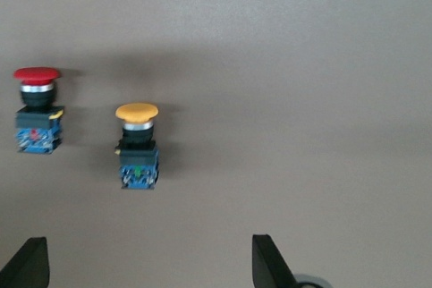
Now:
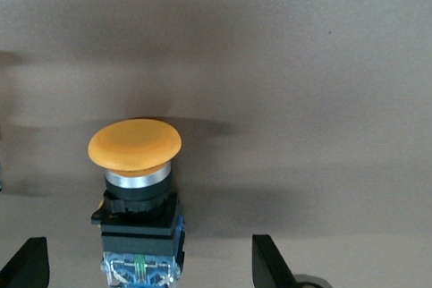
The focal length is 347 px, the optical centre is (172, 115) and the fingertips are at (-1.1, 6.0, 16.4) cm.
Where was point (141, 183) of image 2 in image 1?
[140, 128]
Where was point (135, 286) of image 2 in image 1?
[134, 185]
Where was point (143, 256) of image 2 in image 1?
[139, 167]
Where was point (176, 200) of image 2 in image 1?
[155, 142]
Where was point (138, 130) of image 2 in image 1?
[139, 105]
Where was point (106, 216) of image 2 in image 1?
[123, 145]
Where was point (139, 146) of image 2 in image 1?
[140, 110]
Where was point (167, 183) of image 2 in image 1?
[151, 130]
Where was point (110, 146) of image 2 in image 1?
[126, 110]
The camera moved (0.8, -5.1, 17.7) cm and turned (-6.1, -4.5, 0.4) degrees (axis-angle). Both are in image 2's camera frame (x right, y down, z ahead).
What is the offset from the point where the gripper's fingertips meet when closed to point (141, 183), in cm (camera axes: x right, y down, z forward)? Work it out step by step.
In image 1: (140, 128)
Lens distortion: small
Corrected for the turn = (140, 128) rotated by (6.1, 4.5, -0.4) degrees = (167, 91)
Parallax in y = 91 - 183 = -92 px
Pixels from centre = 91 - 115 = -24 px
Depth = (focal length × move down - pixels from centre × move ahead) / parallax = (347 × (-5.1) - (-24) × 17.7) / (-92) = (-1769.7 - (-424.8)) / (-92) = -1344.9 / (-92) = 14.6 cm
Right of the camera = (x - centre x) × depth / focal length = (141 - 172) × 14.6 / 347 = -1.3 cm
Down from the camera = (y - centre y) × depth / focal length = (183 - 115) × 14.6 / 347 = 2.9 cm
From the fingertips = (right, down, depth) - fingertips = (-1.3, 2.9, 14.6) - (-1.1, 6.0, 16.4) = (-0.2, -3.1, -1.8) cm
Between the fingers? no
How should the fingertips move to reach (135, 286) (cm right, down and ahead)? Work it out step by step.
In image 1: (134, 185)
Lens distortion: small
Corrected for the turn = (134, 185) rotated by (6.1, 4.5, -0.4) degrees = (162, 147)
Parallax in y = 147 - 286 = -139 px
Pixels from centre = 147 - 115 = 32 px
Depth = (focal length × move down - pixels from centre × move ahead) / parallax = (347 × (-5.1) - 32 × 17.7) / (-139) = (-1769.7 - 566.4) / (-139) = -2336.1 / (-139) = 16.8 cm
Right of the camera = (x - centre x) × depth / focal length = (135 - 172) × 16.8 / 347 = -1.8 cm
Down from the camera = (y - centre y) × depth / focal length = (286 - 115) × 16.8 / 347 = 8.3 cm
From the fingertips = (right, down, depth) - fingertips = (-1.8, 8.3, 16.8) - (-1.1, 6.0, 16.4) = (-0.7, 2.3, 0.4) cm
Between the fingers? no
